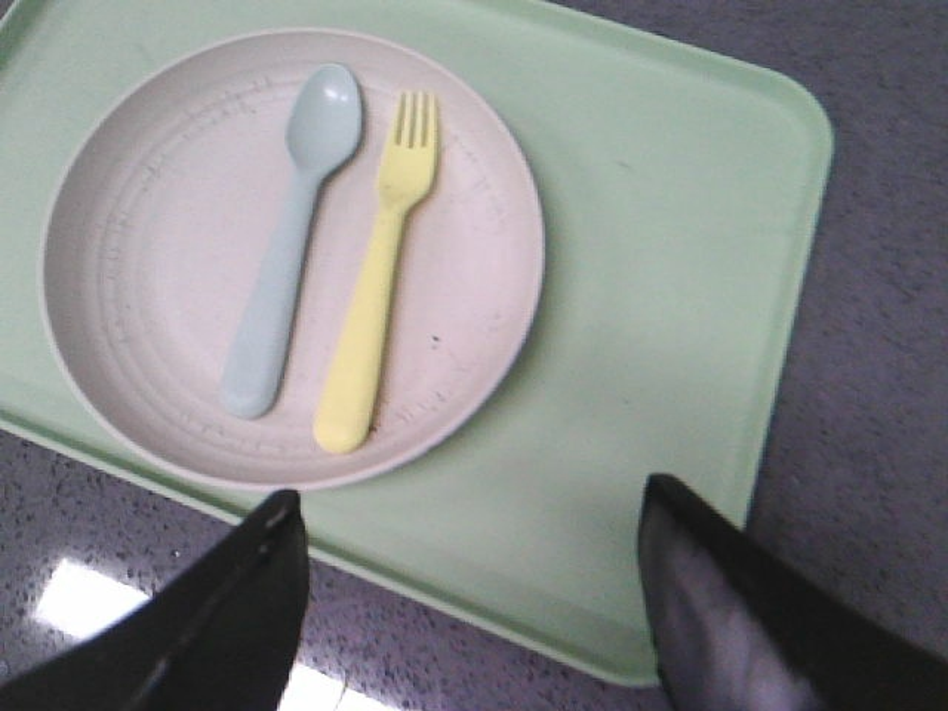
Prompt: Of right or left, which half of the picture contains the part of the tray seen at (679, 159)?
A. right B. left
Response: A.

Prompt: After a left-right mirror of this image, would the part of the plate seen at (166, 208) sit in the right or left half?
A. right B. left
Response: A.

